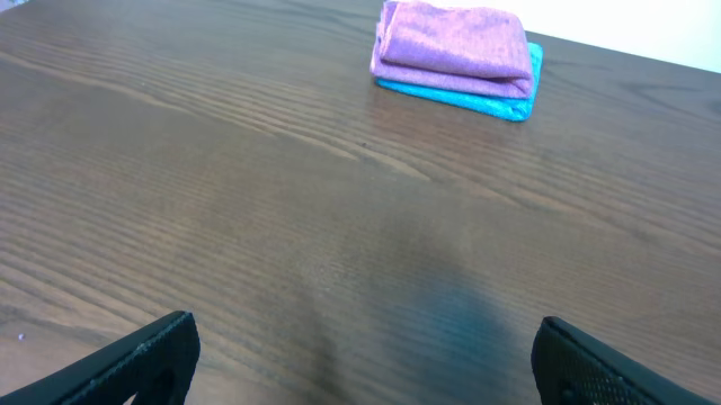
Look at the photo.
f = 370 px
**Relative to the claw's center line in the wrist camera, how far up or down is the purple cloth at 454,50?**
51 millimeters up in the wrist view.

**Side offset from my fingertips to the purple cloth at 454,50?**
My estimate is 84 millimeters right.

**how far in front of the tool tip is the purple cloth at 454,50, along the approach**
292 millimeters ahead.

**Tell me the gap between the fingertips and the blue cloth at 509,108.**
About 320 millimeters from the blue cloth at 509,108.

